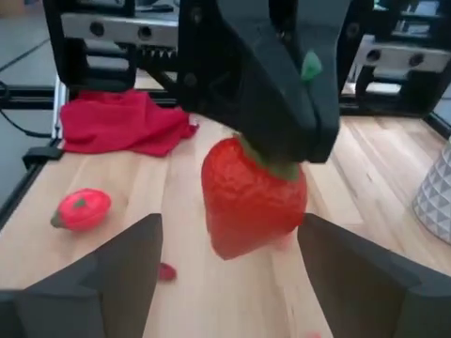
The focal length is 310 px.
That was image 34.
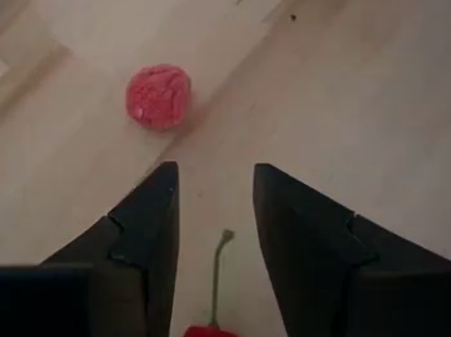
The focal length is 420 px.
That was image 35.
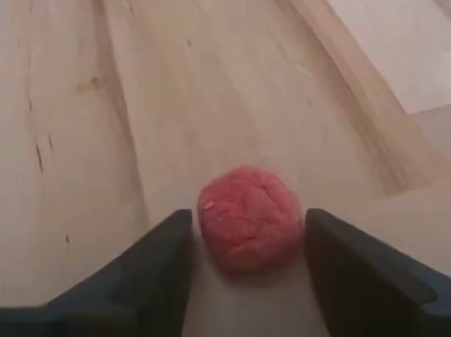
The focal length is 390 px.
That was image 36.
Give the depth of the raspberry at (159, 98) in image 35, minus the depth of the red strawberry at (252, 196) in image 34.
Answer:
74 mm
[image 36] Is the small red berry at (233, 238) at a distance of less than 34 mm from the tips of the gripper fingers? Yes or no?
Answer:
yes
